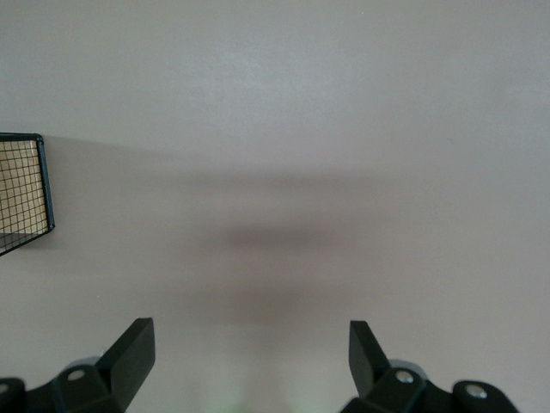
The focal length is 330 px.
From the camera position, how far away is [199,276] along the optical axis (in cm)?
58.6

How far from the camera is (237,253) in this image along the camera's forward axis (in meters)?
0.577

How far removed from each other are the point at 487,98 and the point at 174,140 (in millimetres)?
504

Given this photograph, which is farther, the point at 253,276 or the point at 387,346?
the point at 387,346

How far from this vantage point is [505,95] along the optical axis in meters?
0.525

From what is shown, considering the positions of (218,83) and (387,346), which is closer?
(218,83)

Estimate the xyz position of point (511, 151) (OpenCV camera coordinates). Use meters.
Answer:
(0.390, -0.093, 0.548)

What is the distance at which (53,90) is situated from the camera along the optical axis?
1.650ft

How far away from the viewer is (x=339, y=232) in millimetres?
574

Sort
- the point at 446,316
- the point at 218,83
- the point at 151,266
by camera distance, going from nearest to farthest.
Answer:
the point at 218,83, the point at 151,266, the point at 446,316

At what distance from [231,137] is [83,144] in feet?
0.773

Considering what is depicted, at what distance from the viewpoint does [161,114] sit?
1.692 ft

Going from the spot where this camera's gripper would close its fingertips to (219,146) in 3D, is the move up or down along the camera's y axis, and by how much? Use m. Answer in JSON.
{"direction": "up", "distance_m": 0.157}

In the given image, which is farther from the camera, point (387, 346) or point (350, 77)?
point (387, 346)

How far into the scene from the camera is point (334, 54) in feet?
1.646

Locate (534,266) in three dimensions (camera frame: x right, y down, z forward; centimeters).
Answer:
(47.1, 10.7, 60.2)

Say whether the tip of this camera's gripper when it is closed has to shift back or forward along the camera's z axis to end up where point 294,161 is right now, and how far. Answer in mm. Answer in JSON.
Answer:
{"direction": "forward", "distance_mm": 376}

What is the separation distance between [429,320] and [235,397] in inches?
16.00

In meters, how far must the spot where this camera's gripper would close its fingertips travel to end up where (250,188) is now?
0.397

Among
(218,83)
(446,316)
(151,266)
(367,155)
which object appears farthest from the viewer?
(446,316)

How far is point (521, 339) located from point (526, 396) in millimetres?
137

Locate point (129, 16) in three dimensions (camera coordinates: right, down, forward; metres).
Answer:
(-0.216, -0.279, 0.480)

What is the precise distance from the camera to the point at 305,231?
571 millimetres

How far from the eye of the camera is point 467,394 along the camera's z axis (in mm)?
95

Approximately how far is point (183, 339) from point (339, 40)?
57.8 centimetres

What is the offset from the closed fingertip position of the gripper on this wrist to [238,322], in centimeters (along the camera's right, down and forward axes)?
(-6.0, 15.1, 44.8)

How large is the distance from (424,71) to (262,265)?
408 millimetres
